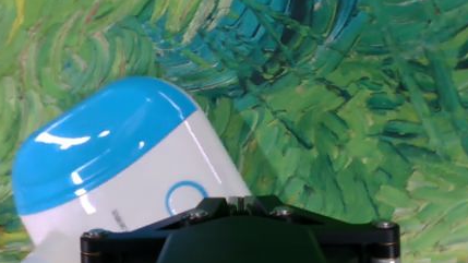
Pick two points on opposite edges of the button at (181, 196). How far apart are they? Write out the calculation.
True size ~ 2.5 cm
Edges: (166, 202), (203, 188)
Apparent size = sqrt((203 - 166)**2 + (202 - 188)**2) = 40 px
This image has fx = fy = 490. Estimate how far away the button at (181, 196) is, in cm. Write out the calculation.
Distance from the camera = focal length * true size / apparent size = 490 * 2.5 / 40 = 30.6 cm
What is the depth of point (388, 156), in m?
0.285
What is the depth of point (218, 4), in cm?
30.0
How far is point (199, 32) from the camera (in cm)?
30.6
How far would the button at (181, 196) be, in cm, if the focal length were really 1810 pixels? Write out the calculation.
Distance from the camera = focal length * true size / apparent size = 1810 * 2.5 / 40 = 113.1 cm
